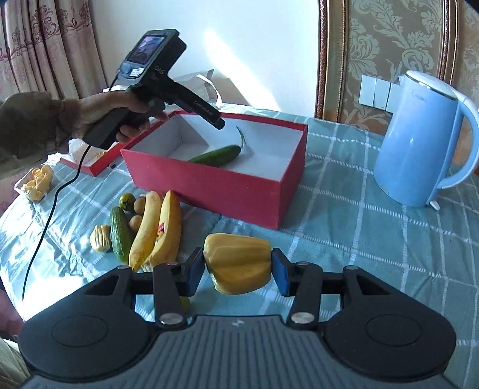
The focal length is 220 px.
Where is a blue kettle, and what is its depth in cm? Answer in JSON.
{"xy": [416, 153], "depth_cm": 28.2}
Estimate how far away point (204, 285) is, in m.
0.282
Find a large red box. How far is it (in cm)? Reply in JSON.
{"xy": [253, 189], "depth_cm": 29.5}
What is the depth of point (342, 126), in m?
0.552
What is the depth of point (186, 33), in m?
0.720
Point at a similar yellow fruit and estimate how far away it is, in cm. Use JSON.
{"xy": [238, 262], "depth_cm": 12.9}
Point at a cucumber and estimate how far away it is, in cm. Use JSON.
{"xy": [122, 237], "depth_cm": 31.1}
